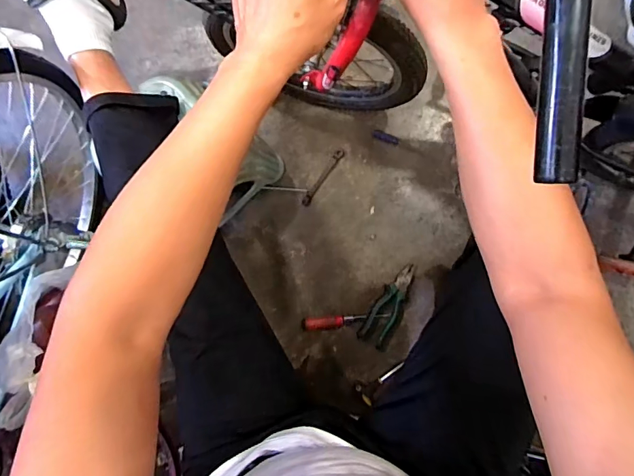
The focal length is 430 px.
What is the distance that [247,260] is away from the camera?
37.87 inches

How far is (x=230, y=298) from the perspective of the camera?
0.65 metres

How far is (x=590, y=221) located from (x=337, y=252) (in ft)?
1.73

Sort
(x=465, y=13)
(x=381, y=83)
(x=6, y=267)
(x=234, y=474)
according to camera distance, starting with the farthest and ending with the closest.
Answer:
(x=381, y=83) → (x=6, y=267) → (x=234, y=474) → (x=465, y=13)

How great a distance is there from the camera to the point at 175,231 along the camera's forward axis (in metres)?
0.32

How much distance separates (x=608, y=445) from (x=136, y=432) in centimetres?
29.4

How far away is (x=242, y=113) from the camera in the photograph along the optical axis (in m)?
0.33

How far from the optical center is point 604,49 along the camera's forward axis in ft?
1.63

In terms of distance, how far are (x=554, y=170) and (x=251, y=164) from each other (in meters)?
0.62

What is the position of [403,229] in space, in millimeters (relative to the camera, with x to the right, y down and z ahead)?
(189, -19, 938)

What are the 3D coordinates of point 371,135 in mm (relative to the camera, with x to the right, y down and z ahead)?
(120, -224, 939)

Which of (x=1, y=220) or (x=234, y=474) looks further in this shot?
(x=1, y=220)

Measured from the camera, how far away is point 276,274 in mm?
954

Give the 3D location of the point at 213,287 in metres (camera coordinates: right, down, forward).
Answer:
(-0.152, 0.074, 0.633)

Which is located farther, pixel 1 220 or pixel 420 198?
pixel 420 198

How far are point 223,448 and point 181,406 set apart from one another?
81mm

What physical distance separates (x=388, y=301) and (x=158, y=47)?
2.476 feet

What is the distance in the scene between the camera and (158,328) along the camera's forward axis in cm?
33.6

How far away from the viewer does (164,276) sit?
324mm

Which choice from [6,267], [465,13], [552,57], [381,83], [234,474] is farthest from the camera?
[381,83]

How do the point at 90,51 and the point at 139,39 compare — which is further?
the point at 139,39

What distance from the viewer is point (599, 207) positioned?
88.6 cm

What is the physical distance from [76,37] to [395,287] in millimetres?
727
